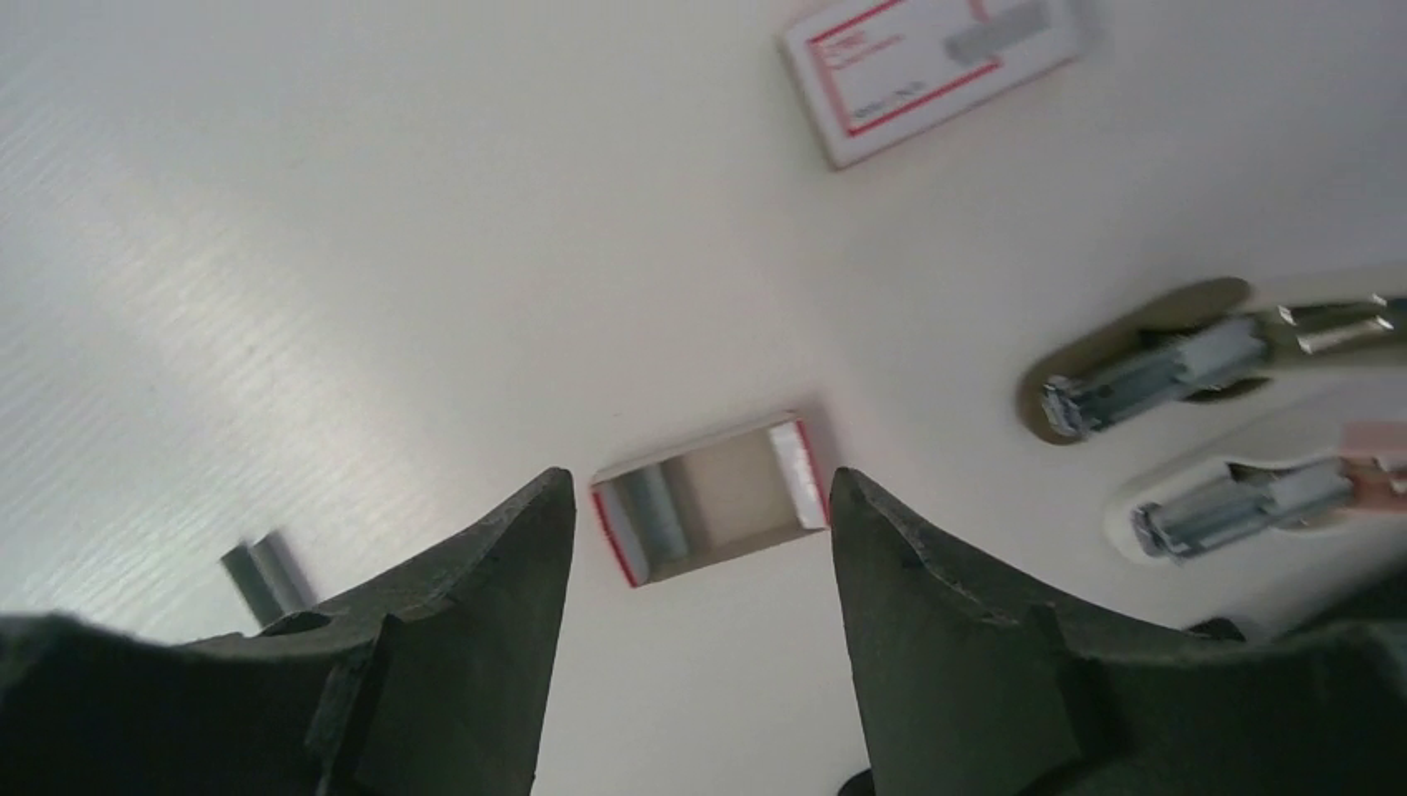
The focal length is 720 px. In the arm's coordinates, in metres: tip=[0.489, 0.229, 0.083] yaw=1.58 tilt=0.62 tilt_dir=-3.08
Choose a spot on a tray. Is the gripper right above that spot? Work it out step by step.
Tray: at (755, 478)
Where the gripper would land: (710, 389)
Error right in the image ≈ 0.014 m
Error up in the image ≈ -0.029 m
Image right, in the arm's axes = (cos(yaw), sin(yaw)) = (cos(1.58), sin(1.58)) = (-0.009, 1.000)
Image up, in the arm's axes = (-sin(yaw), cos(yaw)) = (-1.000, -0.009)
Move = error right * image right + error up * image up = 0.014 * (-0.009, 1.000) + (-0.029) * (-1.000, -0.009) = (0.029, 0.014) m
Target = tip + move = (0.489, 0.229) + (0.029, 0.014) = (0.518, 0.243) m
Distance to move = sqrt(0.029^2 + 0.014^2) = 0.032 m
Lined up (within 0.02 m)? 0.032 >= 0.02, so no
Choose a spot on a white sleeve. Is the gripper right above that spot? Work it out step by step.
White sleeve: at (929, 50)
Where the gripper would land: (710, 389)
Error right in the image ≈ 0.056 m
Error up in the image ≈ 0.093 m
Image right, in the arm's axes = (cos(yaw), sin(yaw)) = (cos(1.58), sin(1.58)) = (-0.009, 1.000)
Image up, in the arm's axes = (-sin(yaw), cos(yaw)) = (-1.000, -0.009)
Move = error right * image right + error up * image up = 0.056 * (-0.009, 1.000) + 0.093 * (-1.000, -0.009) = (-0.094, 0.055) m
Target = tip + move = (0.489, 0.229) + (-0.094, 0.055) = (0.395, 0.284) m
Distance to move = sqrt((-0.094)^2 + 0.055^2) = 0.109 m
Lined up (within 0.02 m)? 0.109 >= 0.02, so no
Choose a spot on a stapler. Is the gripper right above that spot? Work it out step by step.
Stapler: at (1145, 378)
Where the gripper would land: (710, 389)
Error right in the image ≈ 0.125 m
Error up in the image ≈ 0.008 m
Image right, in the arm's axes = (cos(yaw), sin(yaw)) = (cos(1.58), sin(1.58)) = (-0.009, 1.000)
Image up, in the arm's axes = (-sin(yaw), cos(yaw)) = (-1.000, -0.009)
Move = error right * image right + error up * image up = 0.125 * (-0.009, 1.000) + 0.008 * (-1.000, -0.009) = (-0.009, 0.125) m
Target = tip + move = (0.489, 0.229) + (-0.009, 0.125) = (0.480, 0.354) m
Distance to move = sqrt((-0.009)^2 + 0.125^2) = 0.125 m
Lined up (within 0.02 m)? 0.125 >= 0.02, so no
